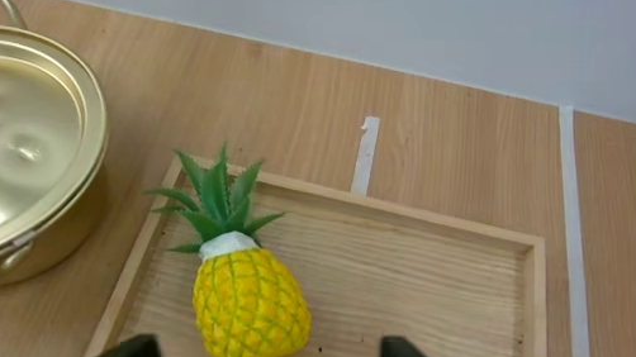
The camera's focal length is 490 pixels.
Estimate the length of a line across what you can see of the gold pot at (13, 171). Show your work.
True size ≈ 18.0 cm
Edge pixels: (13, 5), (13, 282)
Size in the image = 282 - 5 = 277 px
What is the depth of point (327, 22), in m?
0.402
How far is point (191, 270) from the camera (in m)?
0.317
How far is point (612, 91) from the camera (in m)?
0.407
